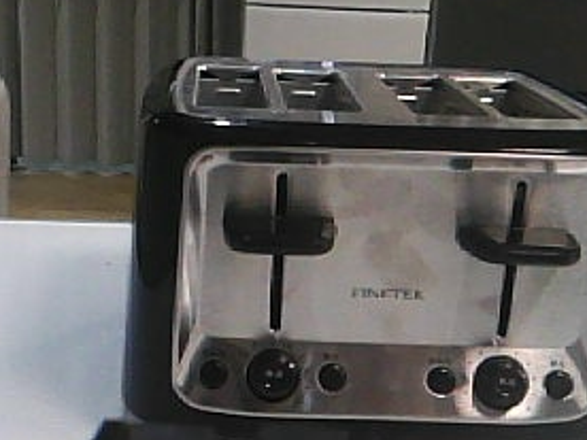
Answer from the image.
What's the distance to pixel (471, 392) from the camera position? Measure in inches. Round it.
~21in.

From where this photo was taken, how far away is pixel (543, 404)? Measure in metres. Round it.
~0.53m.

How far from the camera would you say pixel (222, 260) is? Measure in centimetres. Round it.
~51cm.

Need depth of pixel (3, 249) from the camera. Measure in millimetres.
~845mm.

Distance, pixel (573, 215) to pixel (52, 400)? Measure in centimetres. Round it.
~30cm.

